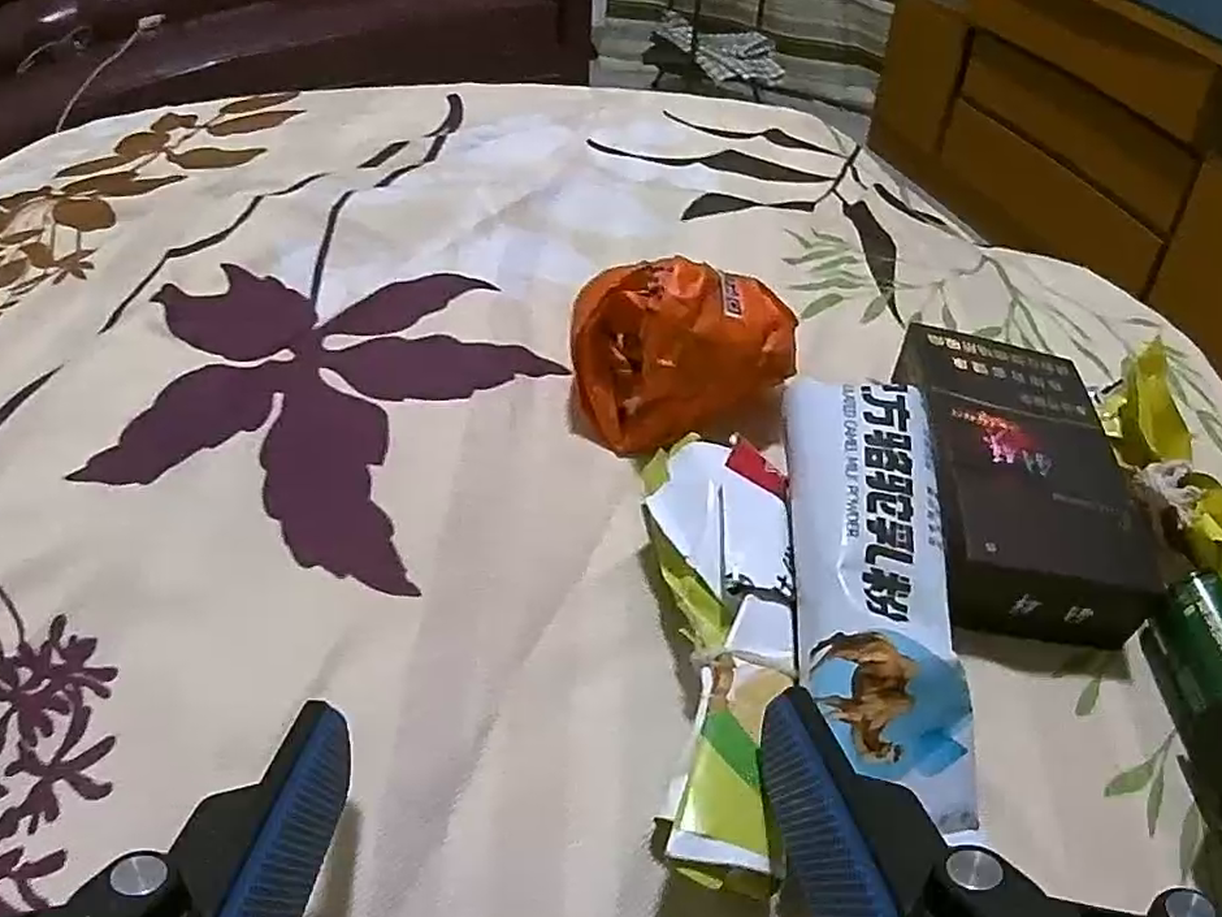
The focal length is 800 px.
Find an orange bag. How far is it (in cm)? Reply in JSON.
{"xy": [675, 342], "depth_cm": 17.1}
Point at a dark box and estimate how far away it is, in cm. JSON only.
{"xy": [1051, 553], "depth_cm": 14.4}
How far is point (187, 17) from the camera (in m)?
1.605
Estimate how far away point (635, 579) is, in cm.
16.2
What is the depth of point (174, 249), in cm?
24.9
